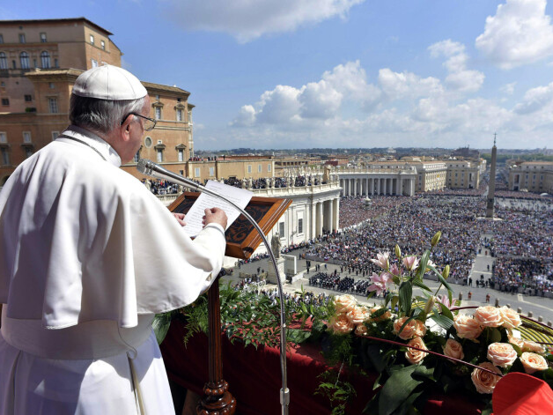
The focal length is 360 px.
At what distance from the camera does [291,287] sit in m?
22.9

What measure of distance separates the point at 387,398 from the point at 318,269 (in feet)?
81.8

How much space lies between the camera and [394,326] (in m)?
2.92

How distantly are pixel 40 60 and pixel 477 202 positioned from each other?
78.4 meters

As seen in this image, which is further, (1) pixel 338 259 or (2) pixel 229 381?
(1) pixel 338 259

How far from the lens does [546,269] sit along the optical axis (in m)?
27.1

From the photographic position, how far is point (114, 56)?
32414 millimetres

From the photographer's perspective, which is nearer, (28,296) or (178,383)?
(28,296)

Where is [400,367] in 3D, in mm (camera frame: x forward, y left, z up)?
(2738, -959, -1243)

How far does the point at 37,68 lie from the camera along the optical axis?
94.0 ft

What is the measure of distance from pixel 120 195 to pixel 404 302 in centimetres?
243

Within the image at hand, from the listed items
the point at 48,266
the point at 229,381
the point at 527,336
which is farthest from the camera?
the point at 229,381

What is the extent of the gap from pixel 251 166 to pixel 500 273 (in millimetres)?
26718

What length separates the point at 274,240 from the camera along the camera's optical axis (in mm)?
21864

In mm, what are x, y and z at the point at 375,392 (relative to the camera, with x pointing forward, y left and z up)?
(2896, -812, -1515)

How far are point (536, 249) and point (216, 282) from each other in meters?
39.5

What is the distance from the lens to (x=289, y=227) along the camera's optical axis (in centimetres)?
3627

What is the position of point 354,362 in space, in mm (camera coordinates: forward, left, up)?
(3041, -670, -1332)

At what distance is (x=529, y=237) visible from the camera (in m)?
38.3

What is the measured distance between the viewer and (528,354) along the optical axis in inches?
93.4

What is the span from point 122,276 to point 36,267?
1.28 feet

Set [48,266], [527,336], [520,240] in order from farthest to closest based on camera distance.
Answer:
[520,240], [527,336], [48,266]

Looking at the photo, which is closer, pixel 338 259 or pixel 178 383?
pixel 178 383
